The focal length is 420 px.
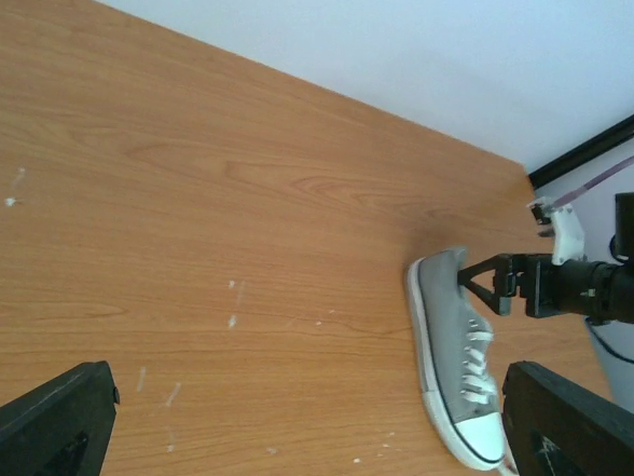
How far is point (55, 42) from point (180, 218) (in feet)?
0.77

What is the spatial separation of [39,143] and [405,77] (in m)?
0.52

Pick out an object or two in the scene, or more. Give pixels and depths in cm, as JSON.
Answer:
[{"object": "shoe", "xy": [455, 352], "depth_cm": 50.1}]

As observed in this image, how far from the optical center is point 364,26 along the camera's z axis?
0.57 meters

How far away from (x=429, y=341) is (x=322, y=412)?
16.9 centimetres

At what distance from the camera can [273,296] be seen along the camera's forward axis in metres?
0.45

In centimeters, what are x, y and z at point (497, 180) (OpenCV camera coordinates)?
(35.4, -11.2, 83.4)

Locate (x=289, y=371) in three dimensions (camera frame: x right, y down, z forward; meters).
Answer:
(-0.028, 0.134, 0.421)

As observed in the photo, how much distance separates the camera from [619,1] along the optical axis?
576 millimetres

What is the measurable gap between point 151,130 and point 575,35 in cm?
61.1

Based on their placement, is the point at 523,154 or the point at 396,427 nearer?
the point at 396,427

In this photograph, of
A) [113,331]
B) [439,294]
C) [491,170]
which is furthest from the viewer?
[491,170]

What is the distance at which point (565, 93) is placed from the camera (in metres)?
0.74

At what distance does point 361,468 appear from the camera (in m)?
0.42

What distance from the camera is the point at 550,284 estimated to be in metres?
0.44

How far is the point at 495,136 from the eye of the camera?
0.83 metres

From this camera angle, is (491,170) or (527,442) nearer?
(527,442)

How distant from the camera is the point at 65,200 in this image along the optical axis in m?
0.37
